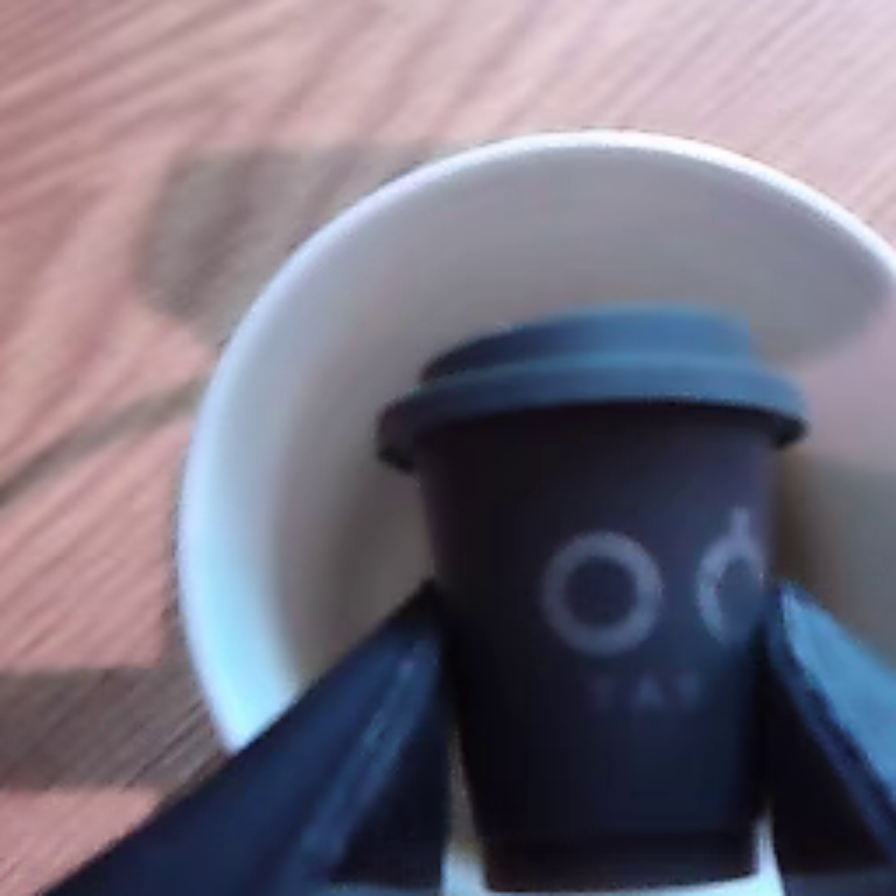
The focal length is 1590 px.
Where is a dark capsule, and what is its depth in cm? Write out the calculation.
Location: (593, 509)
Endpoints: (591, 313), (591, 890)
Apparent size = 890 - 313 = 577 px
True size ~ 4.1 cm
Depth = focal length * true size / apparent size = 1590 * 4.1 / 577 = 11.3 cm
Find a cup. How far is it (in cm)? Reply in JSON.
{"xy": [236, 449], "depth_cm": 15.9}
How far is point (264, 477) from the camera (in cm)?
16.6
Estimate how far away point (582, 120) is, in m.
0.256
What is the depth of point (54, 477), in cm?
23.3
